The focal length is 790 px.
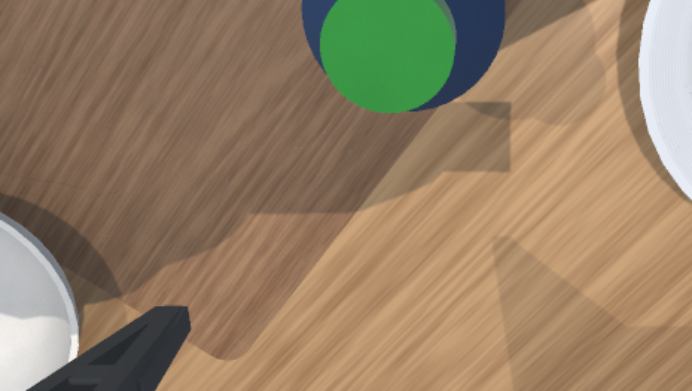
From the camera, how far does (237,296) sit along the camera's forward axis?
1.199 ft

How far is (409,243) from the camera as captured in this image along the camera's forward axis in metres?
0.34

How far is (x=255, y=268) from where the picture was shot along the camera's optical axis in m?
0.36

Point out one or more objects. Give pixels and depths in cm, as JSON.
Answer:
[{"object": "bottle", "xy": [398, 8], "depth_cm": 17.0}]

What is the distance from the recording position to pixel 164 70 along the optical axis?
1.075ft

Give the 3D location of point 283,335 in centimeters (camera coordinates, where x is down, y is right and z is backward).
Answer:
(6.3, -2.7, -37.1)

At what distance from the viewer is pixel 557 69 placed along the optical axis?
0.30m

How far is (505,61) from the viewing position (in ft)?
1.00

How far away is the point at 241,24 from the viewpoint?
1.032ft

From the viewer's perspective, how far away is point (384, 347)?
14.39 inches
